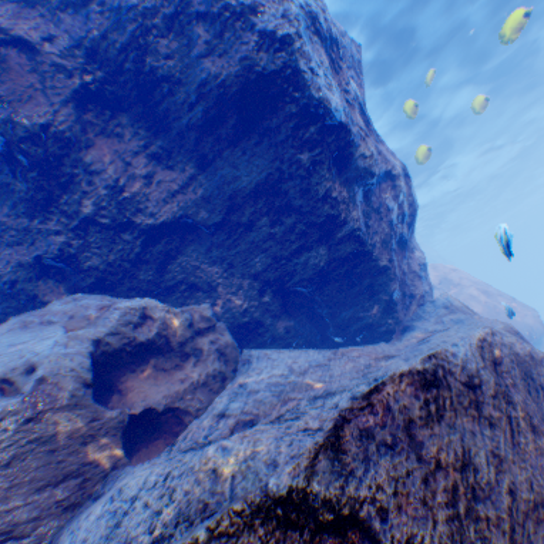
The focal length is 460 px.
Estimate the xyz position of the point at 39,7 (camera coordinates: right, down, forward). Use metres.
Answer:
(-2.43, -2.83, 5.27)

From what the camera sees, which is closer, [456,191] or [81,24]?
[81,24]

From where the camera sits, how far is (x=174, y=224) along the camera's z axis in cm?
581

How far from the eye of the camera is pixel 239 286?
620 cm

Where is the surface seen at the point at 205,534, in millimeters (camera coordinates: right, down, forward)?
(-239, 1011, 1839)

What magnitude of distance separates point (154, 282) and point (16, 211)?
163 centimetres

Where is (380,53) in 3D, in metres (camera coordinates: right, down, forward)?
(3.93, -7.79, 15.66)

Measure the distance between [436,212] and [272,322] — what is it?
37909mm

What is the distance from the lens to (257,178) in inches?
224

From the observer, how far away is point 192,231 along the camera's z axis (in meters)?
5.97

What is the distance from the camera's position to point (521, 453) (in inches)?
110

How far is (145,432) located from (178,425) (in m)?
0.29

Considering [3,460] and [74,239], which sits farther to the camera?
[74,239]

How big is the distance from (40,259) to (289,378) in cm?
319

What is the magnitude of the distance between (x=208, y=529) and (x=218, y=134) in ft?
14.9

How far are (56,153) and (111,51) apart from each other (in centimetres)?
126

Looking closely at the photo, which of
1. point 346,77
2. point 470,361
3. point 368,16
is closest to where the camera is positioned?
point 470,361

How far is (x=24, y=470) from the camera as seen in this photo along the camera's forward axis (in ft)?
11.5

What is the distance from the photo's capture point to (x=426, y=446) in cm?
242

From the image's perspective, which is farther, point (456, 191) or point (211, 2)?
point (456, 191)

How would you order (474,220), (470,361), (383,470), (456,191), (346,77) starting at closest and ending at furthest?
(383,470) → (470,361) → (346,77) → (456,191) → (474,220)

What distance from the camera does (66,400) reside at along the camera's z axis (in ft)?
12.5

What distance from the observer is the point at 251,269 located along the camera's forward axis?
6.19m
